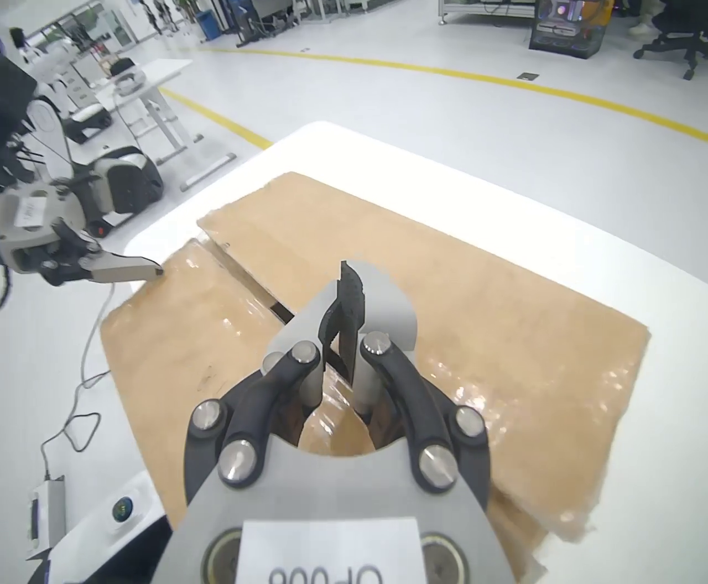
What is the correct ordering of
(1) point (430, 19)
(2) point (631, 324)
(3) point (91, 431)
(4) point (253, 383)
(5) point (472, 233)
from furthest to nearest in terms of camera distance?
1. (1) point (430, 19)
2. (3) point (91, 431)
3. (5) point (472, 233)
4. (2) point (631, 324)
5. (4) point (253, 383)

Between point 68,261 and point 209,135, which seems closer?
point 68,261

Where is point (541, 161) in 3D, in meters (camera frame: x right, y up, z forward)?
(1.009, 0.629, 1.291)

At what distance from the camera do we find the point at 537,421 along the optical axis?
11.2cm

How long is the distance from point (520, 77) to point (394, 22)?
230.9cm

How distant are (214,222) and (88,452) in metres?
1.327

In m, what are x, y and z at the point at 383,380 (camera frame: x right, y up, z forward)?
(0.011, -0.029, 0.078)

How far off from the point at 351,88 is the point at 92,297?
245.9 cm

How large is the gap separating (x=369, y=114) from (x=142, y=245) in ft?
6.205

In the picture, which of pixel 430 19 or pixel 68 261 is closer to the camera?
pixel 68 261

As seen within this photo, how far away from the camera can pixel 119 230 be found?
69.72 inches

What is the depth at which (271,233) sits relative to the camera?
0.762 ft

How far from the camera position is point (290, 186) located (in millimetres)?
268

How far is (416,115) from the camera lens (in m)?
1.778

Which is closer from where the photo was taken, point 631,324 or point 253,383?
point 253,383

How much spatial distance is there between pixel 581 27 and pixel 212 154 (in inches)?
118.41

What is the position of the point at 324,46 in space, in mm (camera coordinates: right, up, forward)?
(-246, 2929, 3109)

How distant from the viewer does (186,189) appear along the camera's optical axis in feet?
6.119

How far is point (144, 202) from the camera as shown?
0.290 m

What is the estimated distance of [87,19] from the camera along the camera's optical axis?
394.1cm

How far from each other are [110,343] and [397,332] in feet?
0.791

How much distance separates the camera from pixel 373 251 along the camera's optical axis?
0.194 meters

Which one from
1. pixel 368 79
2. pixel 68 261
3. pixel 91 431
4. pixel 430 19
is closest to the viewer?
pixel 68 261
